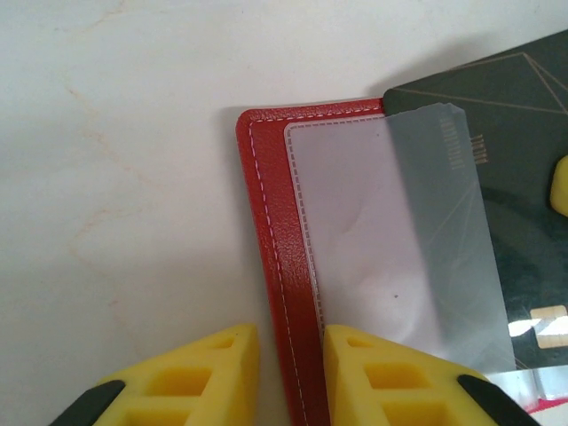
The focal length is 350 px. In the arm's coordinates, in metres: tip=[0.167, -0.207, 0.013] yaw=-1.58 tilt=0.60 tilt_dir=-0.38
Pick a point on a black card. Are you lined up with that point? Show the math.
Black card: pixel (510, 168)
Spot straight below the gripper: (290, 342)
Offset right in the image ≈ 0.057 m
Offset up in the image ≈ 0.046 m
Image right, in the arm's axes = (cos(yaw), sin(yaw)) = (cos(-1.58), sin(-1.58)) = (-0.009, -1.000)
Image up, in the arm's axes = (-sin(yaw), cos(yaw)) = (1.000, -0.009)
Move = offset right × image right + offset up × image up = 0.057 × (-0.009, -1.000) + 0.046 × (1.000, -0.009) = (0.045, -0.057) m
Goal = tip + move = (0.167, -0.207) + (0.045, -0.057) = (0.212, -0.264) m
Distance to move = √(0.045² + (-0.057)²) = 0.073 m
Lined up (within 0.02 m)? 0.073 ≥ 0.02, so no
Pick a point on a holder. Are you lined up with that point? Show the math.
Holder: pixel (266, 213)
Spot straight below the gripper: (290, 342)
Offset right in the image ≈ -0.007 m
Offset up in the image ≈ 0.034 m
Image right, in the arm's axes = (cos(yaw), sin(yaw)) = (cos(-1.58), sin(-1.58)) = (-0.009, -1.000)
Image up, in the arm's axes = (-sin(yaw), cos(yaw)) = (1.000, -0.009)
Move = offset right × image right + offset up × image up = -0.007 × (-0.009, -1.000) + 0.034 × (1.000, -0.009) = (0.034, 0.007) m
Goal = tip + move = (0.167, -0.207) + (0.034, 0.007) = (0.201, -0.200) m
Distance to move = √(0.034² + 0.007²) = 0.035 m
Lined up (within 0.02 m)? 0.035 ≥ 0.02, so no
